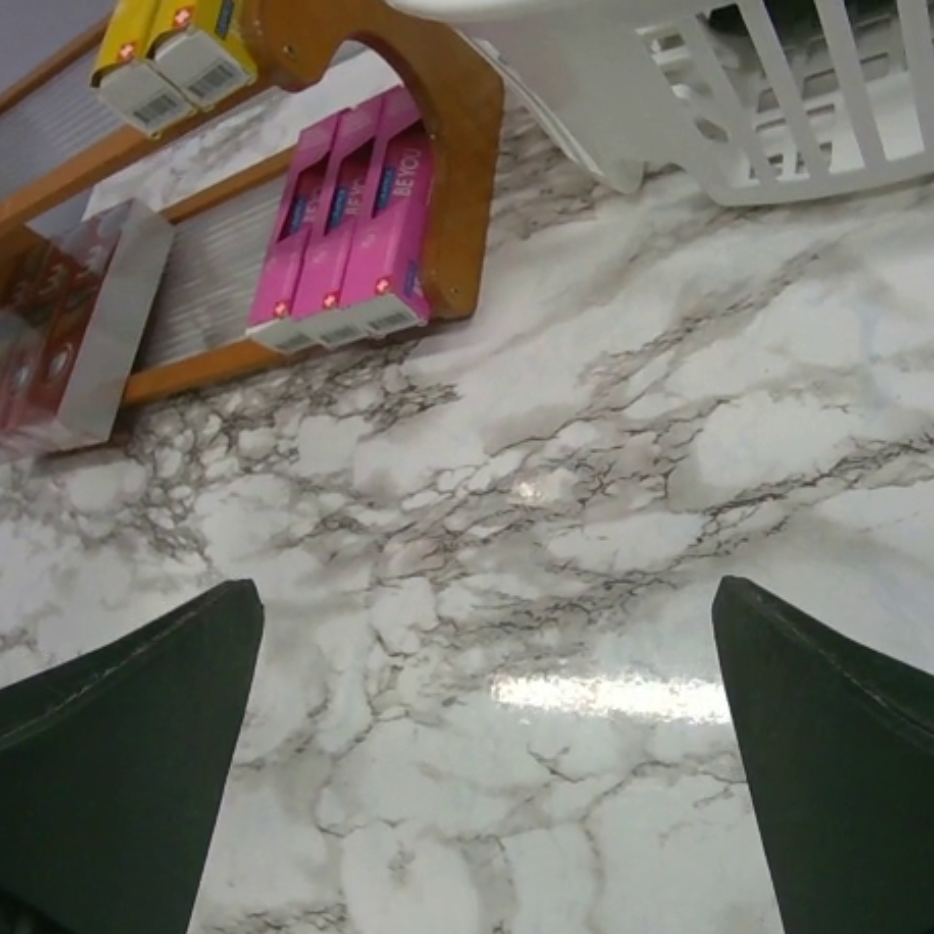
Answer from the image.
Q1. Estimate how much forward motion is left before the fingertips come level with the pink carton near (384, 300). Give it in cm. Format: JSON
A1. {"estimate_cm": 26.5}

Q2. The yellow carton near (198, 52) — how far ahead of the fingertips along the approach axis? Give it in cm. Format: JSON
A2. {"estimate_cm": 27.5}

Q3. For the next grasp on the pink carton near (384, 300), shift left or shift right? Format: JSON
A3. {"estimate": "left"}

